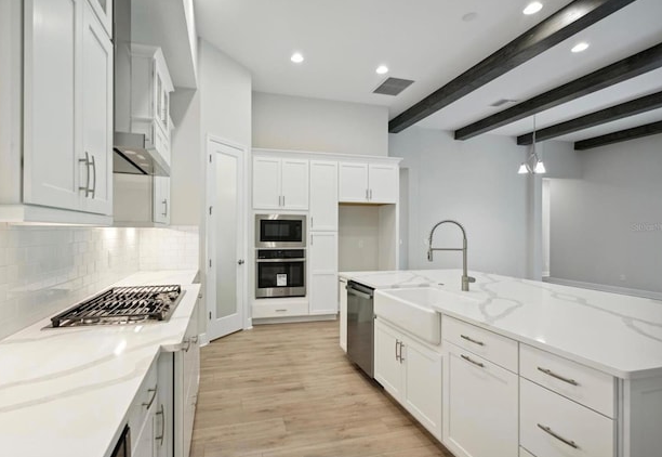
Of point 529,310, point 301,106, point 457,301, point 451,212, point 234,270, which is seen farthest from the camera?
point 451,212

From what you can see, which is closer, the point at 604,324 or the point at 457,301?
the point at 604,324

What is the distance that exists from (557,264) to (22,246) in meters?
10.2

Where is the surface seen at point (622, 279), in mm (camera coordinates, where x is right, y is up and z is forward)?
(6225, -1099, 7486)

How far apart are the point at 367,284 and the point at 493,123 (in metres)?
4.72

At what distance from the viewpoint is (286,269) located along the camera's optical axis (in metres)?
4.88

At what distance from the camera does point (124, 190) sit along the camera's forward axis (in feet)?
8.29

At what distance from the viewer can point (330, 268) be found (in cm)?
508

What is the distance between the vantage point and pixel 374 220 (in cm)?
607

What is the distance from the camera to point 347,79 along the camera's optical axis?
4.84 meters

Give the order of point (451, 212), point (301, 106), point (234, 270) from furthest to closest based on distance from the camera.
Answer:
point (451, 212)
point (301, 106)
point (234, 270)

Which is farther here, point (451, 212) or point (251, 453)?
point (451, 212)

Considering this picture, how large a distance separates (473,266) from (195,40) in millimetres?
6346

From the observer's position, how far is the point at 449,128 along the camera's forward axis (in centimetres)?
694

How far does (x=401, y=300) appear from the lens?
2.37 meters

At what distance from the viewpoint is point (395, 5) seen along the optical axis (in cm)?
325

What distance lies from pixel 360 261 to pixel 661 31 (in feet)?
15.0

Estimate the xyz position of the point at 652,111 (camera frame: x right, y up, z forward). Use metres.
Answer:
(5.41, 1.98, 5.89)

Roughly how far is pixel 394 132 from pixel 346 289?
4.22 m

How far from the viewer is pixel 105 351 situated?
1.22 m

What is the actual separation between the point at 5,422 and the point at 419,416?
6.77 feet

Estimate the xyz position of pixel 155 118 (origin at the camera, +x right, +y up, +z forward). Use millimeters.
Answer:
(-1094, 682, 2126)

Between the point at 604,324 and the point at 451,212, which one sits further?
the point at 451,212
